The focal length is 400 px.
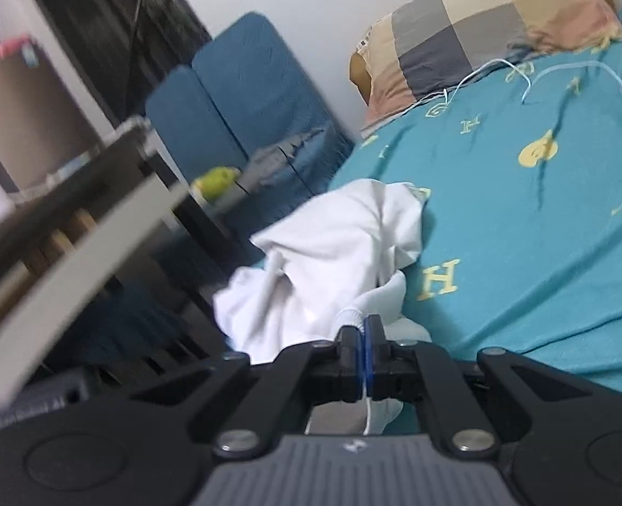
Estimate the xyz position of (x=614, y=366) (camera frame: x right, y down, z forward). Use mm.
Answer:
(185, 75, 190)

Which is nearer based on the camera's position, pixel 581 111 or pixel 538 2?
pixel 581 111

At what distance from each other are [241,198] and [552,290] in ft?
3.25

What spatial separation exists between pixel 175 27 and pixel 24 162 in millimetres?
977

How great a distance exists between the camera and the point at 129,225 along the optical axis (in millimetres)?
789

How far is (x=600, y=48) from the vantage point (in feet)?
1.83

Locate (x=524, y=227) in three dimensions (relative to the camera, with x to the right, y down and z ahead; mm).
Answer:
(212, -24, 360)

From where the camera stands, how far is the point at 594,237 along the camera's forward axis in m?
0.28

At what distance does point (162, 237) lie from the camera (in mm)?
1428

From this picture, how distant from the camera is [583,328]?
22.8cm

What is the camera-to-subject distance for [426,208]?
50.8 cm

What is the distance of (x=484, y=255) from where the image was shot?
0.37 m

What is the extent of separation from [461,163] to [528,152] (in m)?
0.11

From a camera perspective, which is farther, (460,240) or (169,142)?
(169,142)

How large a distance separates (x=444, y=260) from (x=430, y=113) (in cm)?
51.3

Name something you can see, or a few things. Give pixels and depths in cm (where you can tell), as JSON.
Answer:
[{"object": "desk", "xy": [52, 240], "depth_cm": 68.7}, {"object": "checked pillow", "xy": [490, 24], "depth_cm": 78.1}, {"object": "white garment", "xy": [334, 256]}, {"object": "white cable", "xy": [586, 64]}]

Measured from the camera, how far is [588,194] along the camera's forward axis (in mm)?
331

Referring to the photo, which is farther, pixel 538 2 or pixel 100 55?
pixel 100 55
